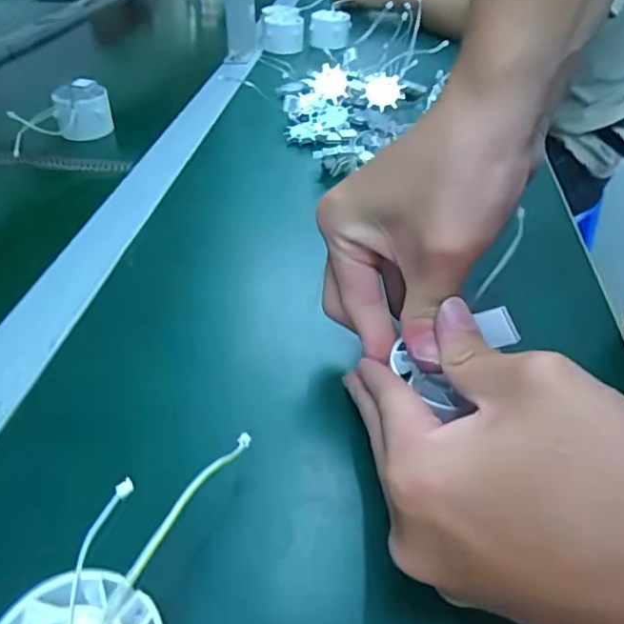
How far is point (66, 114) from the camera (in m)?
0.487
